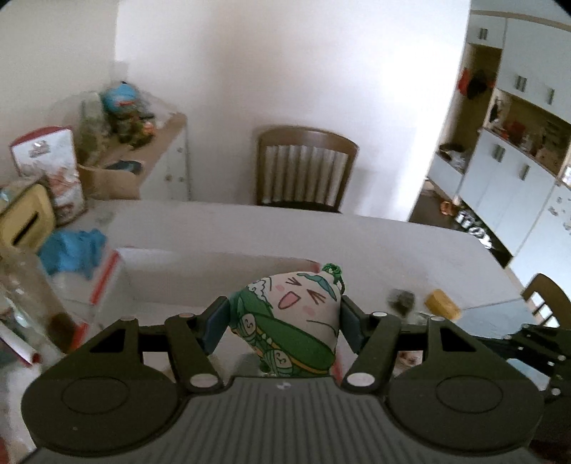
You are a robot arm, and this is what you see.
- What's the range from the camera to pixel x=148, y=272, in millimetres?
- roughly 332 millimetres
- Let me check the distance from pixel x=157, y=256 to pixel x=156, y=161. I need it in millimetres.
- roughly 510 millimetres
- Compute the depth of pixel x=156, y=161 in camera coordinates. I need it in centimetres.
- roughly 70.9 centimetres
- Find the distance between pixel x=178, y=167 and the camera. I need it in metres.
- roughly 0.979 metres
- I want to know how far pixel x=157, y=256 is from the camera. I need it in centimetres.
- roughly 31.9 centimetres
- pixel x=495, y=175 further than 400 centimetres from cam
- no
